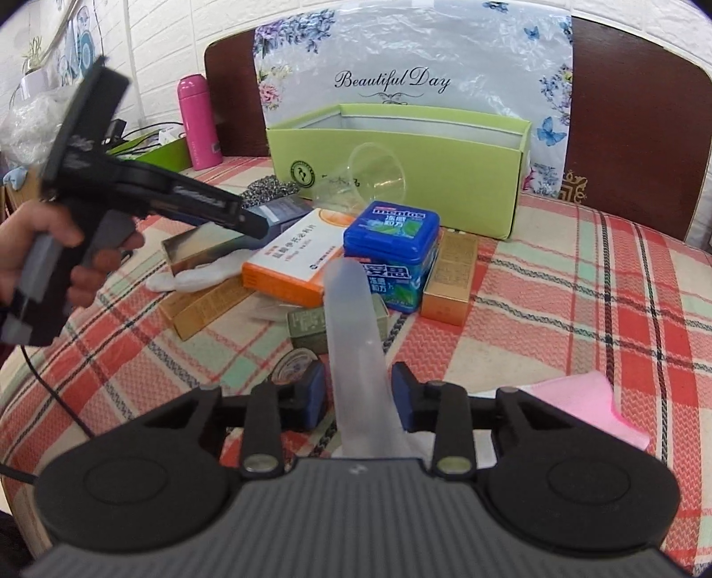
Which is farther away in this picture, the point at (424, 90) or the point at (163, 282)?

point at (424, 90)

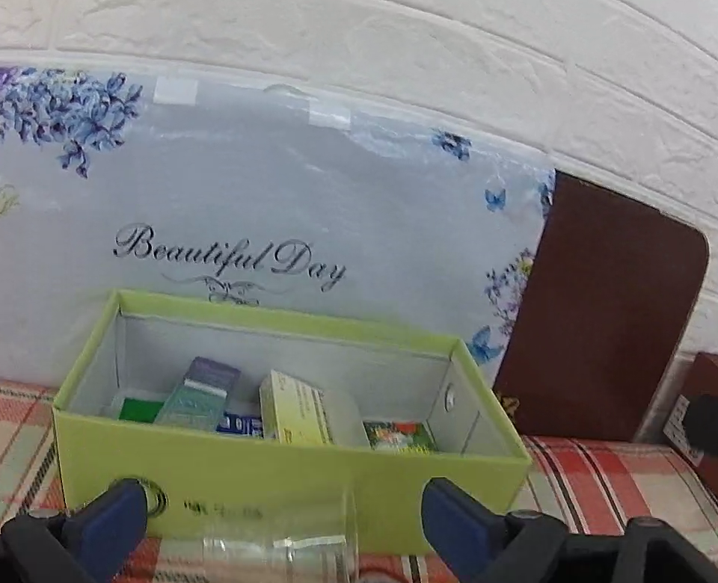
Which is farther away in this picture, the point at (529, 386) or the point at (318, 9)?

point at (529, 386)

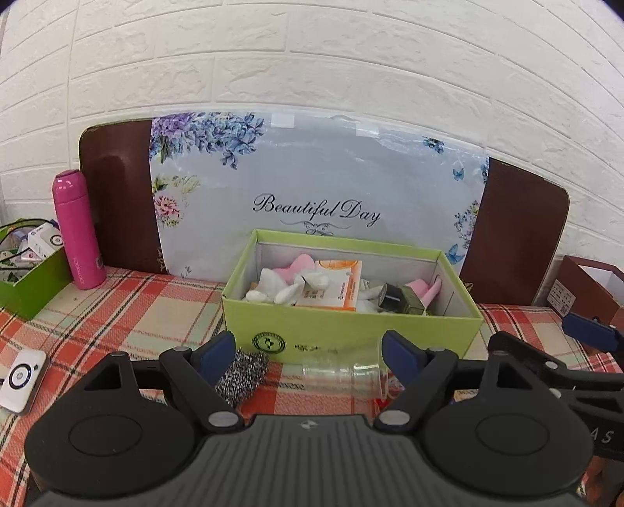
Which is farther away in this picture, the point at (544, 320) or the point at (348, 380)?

point at (544, 320)

